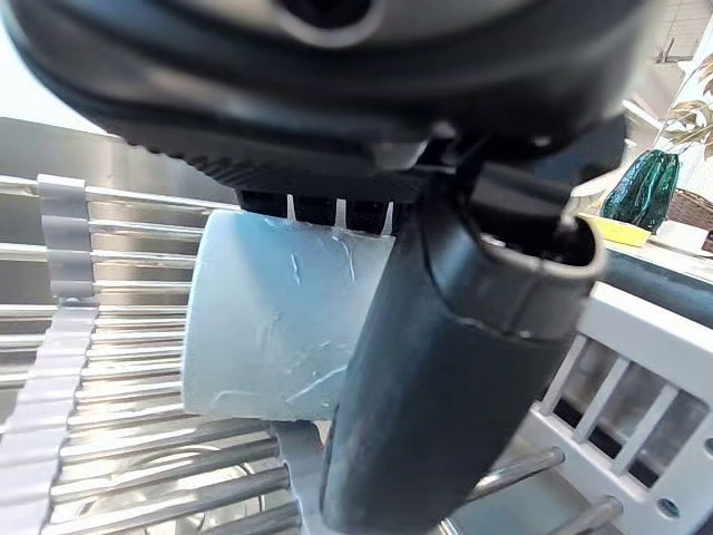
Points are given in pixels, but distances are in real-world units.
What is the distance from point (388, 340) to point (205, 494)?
6.4cm

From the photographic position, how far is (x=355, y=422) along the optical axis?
2.62 inches

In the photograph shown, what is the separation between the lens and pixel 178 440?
10.2 centimetres

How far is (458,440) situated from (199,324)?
0.216 ft

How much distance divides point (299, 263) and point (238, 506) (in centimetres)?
6.6

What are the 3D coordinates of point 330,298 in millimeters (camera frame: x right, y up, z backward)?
(-11, -5, -94)

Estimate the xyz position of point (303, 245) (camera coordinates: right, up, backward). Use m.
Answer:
(-0.019, 0.010, -0.095)

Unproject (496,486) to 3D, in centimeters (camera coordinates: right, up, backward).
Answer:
(4.4, -7.2, -11.8)

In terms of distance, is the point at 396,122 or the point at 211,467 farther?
the point at 211,467

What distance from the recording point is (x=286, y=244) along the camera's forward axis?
0.307 feet

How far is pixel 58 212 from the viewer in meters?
0.158

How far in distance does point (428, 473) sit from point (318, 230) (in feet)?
0.222

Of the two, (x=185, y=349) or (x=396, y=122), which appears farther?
(x=185, y=349)

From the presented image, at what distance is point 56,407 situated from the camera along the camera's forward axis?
0.107m

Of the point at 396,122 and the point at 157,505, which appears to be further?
the point at 157,505

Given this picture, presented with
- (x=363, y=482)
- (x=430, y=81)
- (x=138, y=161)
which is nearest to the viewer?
(x=430, y=81)

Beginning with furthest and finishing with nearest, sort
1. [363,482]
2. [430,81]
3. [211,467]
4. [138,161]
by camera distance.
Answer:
[138,161] → [211,467] → [363,482] → [430,81]

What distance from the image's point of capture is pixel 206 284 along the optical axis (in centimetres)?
8.5

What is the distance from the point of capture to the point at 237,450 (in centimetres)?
9.9

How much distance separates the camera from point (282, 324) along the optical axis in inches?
3.56

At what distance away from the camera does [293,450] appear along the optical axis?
100 mm

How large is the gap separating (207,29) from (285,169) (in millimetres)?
30
